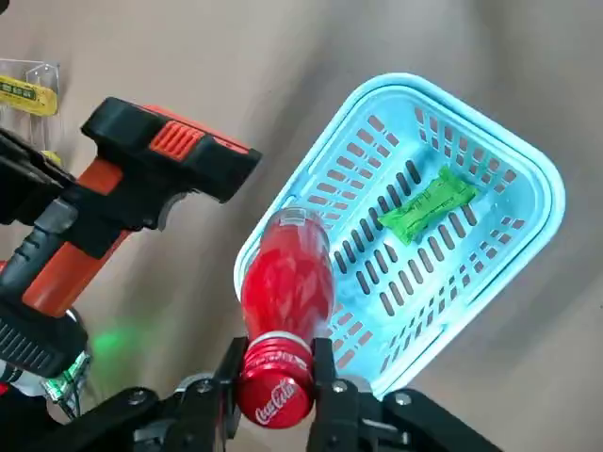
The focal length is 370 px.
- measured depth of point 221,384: 4.5 in.
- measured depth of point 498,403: 19.1 in.
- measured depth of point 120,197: 10.6 in.
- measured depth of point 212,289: 26.8 in.
